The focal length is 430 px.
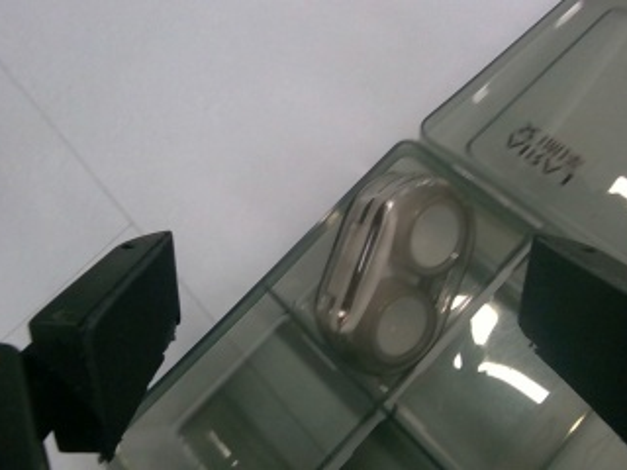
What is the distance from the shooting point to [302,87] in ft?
0.650

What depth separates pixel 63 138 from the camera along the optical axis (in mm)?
209

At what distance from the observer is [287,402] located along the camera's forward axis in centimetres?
15.1

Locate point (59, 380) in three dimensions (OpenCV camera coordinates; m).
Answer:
(-0.040, 0.023, 0.066)

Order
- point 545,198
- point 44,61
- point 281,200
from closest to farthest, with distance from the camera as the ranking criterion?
point 545,198 < point 281,200 < point 44,61

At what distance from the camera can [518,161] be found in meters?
0.160

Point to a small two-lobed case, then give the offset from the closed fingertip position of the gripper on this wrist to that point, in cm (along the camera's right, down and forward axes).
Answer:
[396, 273], offset (1.7, 0.5, 1.6)

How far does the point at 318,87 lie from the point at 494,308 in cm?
12.2

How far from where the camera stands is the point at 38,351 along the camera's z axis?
0.065m

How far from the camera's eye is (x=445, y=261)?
134 mm

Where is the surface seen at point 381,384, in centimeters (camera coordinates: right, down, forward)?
(2.3, 5.2, 14.8)

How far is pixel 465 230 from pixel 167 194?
127mm

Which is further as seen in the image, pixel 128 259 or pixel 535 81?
pixel 535 81

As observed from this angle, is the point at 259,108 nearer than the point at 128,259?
No

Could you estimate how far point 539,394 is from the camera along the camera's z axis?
0.459ft

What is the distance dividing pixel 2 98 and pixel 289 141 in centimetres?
16.2

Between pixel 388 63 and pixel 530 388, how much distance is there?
146 mm

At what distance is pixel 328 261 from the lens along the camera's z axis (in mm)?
130
